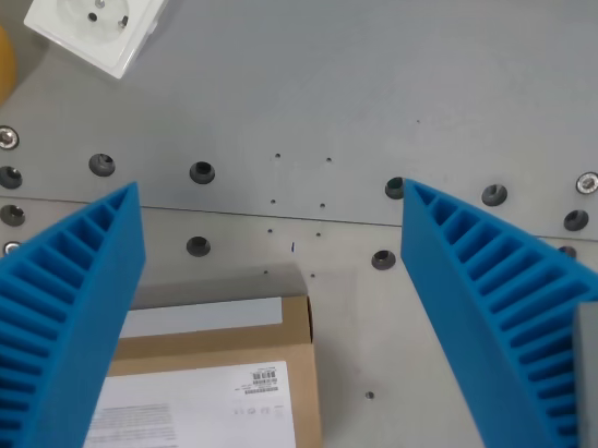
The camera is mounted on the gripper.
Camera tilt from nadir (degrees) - 28 deg
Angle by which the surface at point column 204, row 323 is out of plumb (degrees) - 0 deg
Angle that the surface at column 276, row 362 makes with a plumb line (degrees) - 86 deg
